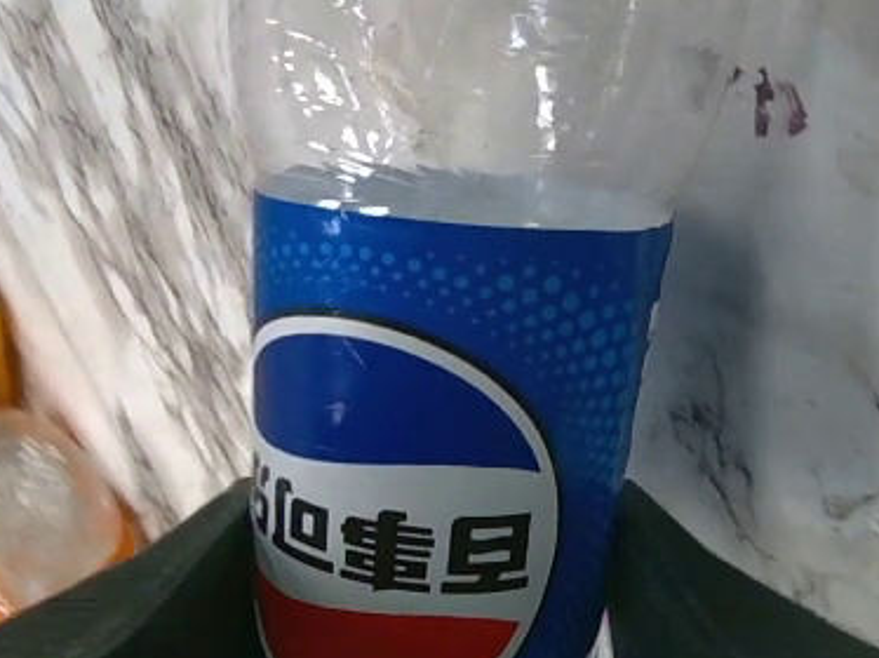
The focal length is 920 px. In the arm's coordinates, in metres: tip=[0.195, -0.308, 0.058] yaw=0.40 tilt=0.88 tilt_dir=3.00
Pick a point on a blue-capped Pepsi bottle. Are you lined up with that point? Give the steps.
Blue-capped Pepsi bottle: pixel (459, 395)
Where the gripper would land if lowered straight down: (606, 413)
Offset right in the picture ≈ 0.026 m, after correcting for the viewing angle (in raw pixels, the point is left of the landing spot)
Offset up in the picture ≈ 0.036 m
Picture right, in the arm's axes = (cos(yaw), sin(yaw)) = (cos(0.40), sin(0.40)) = (0.921, 0.389)
Picture up, in the arm's axes = (-sin(yaw), cos(yaw)) = (-0.389, 0.921)
Move = offset right * picture right + offset up * picture up = 0.026 * (0.921, 0.389) + 0.036 * (-0.389, 0.921) = (0.010, 0.043) m
Target = tip + move = (0.195, -0.308) + (0.010, 0.043) = (0.205, -0.265) m
Distance to move = sqrt(0.010^2 + 0.043^2) = 0.044 m
Lined up (within 0.02 m)? 0.044 >= 0.02, so no
